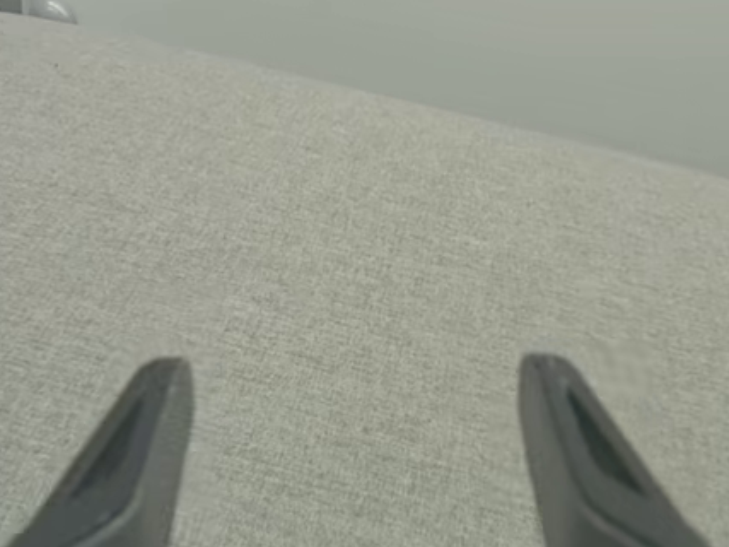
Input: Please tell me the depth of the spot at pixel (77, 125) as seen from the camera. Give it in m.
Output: approx. 0.321 metres
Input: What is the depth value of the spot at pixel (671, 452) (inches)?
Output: approx. 9.2 inches
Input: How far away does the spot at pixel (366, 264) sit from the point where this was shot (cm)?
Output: approx. 27.7 centimetres
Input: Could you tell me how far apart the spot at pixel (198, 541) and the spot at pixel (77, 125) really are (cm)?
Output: approx. 19.4 centimetres
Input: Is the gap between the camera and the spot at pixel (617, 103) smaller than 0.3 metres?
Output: nope
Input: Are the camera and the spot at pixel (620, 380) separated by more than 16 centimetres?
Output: yep
